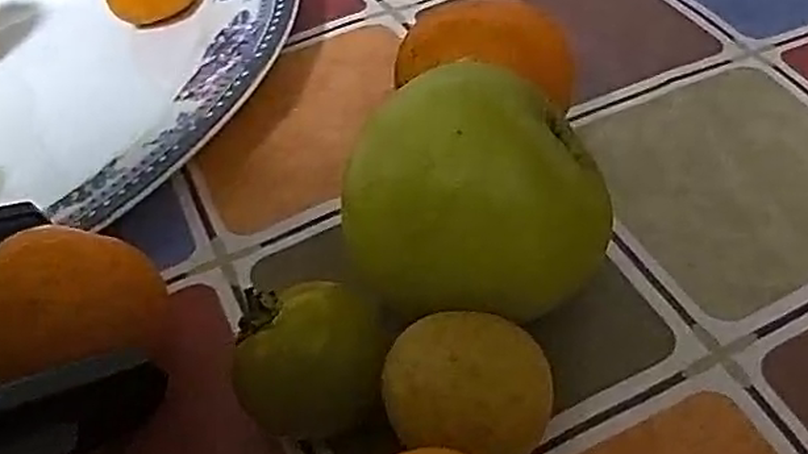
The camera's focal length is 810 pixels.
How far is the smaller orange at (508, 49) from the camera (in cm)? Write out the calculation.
Physical size: about 3.9 cm
Endpoints: (406, 35), (574, 59)
Size in the image = sqrt((574 - 406)^2 + (59 - 35)^2) = 170 px
Distance = focal length * physical size / size in the image = 810 * 3.9 / 170 = 18.6 cm
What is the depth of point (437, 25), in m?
0.176
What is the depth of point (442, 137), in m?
0.133
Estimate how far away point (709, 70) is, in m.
0.205
